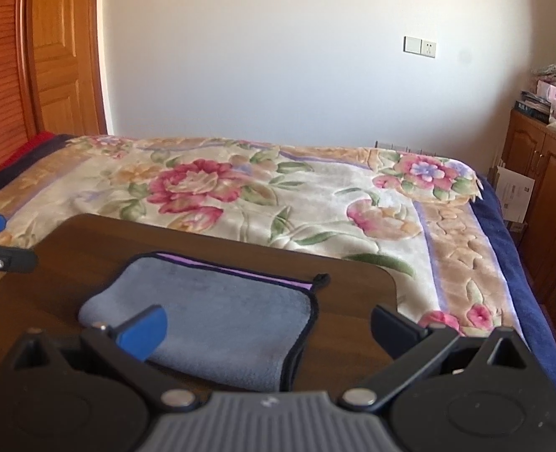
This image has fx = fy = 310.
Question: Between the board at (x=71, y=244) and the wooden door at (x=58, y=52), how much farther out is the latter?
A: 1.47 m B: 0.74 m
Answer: B: 0.74 m

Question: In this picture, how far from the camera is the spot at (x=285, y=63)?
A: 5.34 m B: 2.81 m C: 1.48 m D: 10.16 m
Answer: C: 1.48 m

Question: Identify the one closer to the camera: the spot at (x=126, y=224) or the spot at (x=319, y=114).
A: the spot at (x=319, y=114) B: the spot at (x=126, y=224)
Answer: B: the spot at (x=126, y=224)

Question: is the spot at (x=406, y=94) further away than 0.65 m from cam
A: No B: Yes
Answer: B: Yes

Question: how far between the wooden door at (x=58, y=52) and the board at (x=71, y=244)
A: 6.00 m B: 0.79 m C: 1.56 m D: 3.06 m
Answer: C: 1.56 m

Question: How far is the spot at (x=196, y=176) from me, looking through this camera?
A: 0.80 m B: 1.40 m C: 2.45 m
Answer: A: 0.80 m

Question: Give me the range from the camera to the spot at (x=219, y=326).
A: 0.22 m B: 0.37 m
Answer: B: 0.37 m

